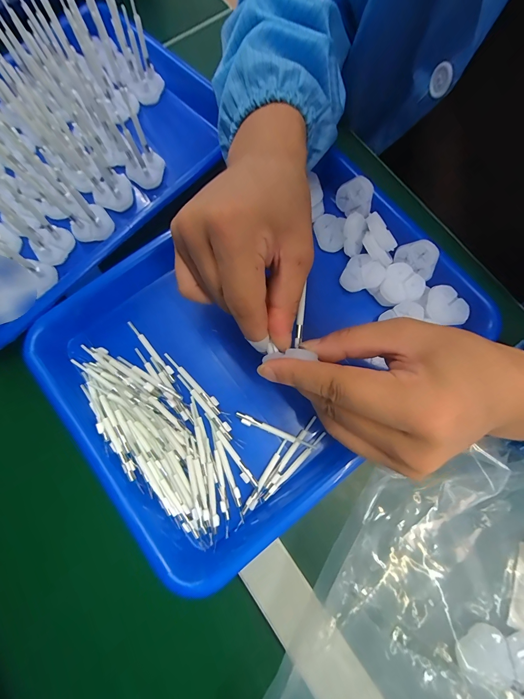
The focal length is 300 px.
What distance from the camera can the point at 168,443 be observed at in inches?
9.19

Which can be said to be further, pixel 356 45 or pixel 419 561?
pixel 356 45

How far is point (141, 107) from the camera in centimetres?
32.4

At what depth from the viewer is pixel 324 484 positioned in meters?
0.218

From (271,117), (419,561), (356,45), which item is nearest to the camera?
(271,117)

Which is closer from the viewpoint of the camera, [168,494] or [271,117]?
[271,117]

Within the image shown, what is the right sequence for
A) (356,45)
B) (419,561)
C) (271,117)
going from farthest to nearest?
(356,45) → (419,561) → (271,117)

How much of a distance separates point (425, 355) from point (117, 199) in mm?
301

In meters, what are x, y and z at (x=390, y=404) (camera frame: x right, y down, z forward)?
(0.061, 0.027, 0.143)

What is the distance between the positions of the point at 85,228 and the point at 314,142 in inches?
8.60

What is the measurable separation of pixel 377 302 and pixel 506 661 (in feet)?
0.914

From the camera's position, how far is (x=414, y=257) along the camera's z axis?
0.264 meters

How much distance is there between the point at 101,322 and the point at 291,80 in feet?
0.785

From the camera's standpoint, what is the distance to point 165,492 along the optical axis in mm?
230

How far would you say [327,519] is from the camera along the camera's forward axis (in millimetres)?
246

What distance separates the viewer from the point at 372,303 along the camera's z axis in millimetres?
272

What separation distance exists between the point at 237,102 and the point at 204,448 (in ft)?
0.851

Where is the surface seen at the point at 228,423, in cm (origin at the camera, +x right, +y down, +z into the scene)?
(-2.8, 6.1, 24.8)

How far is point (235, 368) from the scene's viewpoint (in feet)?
0.867

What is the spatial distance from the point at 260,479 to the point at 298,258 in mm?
172

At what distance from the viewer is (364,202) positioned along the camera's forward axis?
0.273m

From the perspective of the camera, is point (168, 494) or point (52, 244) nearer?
point (168, 494)

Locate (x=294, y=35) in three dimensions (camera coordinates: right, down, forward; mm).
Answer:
(23, -216, 205)
